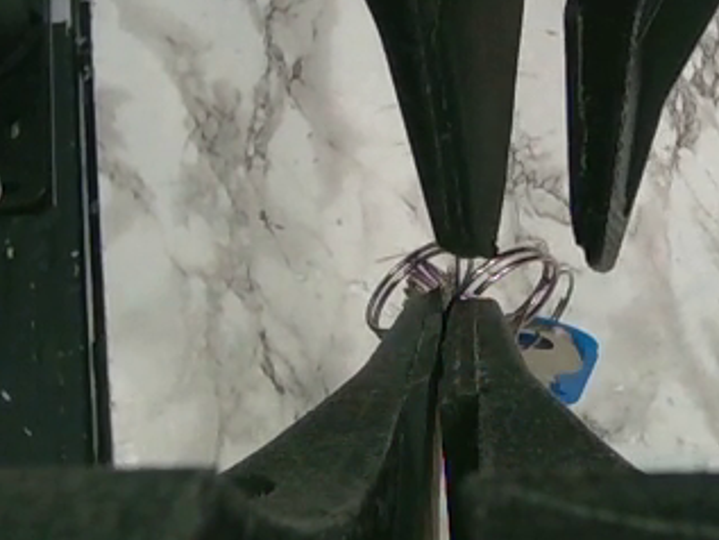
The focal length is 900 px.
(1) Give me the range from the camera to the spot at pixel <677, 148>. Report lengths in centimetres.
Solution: 45.0 centimetres
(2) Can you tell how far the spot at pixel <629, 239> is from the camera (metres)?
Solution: 0.429 metres
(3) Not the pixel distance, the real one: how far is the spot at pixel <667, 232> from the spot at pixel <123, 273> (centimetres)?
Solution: 25.9 centimetres
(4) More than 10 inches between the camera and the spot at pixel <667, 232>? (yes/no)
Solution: yes
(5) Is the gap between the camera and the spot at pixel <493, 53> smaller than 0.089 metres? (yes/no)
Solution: no
